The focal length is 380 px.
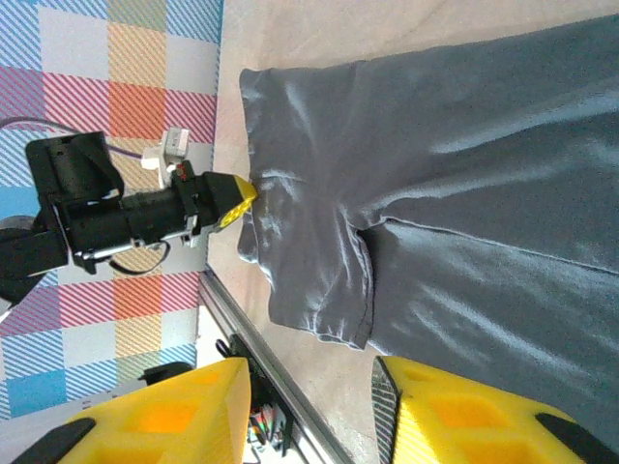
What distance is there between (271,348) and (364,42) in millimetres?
378

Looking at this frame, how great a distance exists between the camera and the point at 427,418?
62 millimetres

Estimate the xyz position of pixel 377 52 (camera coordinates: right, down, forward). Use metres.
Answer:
(0.058, -0.145, 0.303)

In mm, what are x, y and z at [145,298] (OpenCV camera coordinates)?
(-314, 128, 745)

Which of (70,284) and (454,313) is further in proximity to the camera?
(70,284)

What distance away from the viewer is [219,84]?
24.90 inches

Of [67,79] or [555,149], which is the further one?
[67,79]

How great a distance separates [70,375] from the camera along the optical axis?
71.5 cm

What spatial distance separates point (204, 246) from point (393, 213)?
1.853 feet

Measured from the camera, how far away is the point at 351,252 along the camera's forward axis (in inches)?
13.48

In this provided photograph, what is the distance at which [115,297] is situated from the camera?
0.714 metres

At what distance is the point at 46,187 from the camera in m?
0.343

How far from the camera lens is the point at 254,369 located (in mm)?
538

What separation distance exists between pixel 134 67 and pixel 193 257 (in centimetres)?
36.0

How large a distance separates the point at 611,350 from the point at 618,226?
0.058 m

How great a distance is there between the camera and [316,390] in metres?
0.411

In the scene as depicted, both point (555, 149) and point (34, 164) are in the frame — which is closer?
point (555, 149)
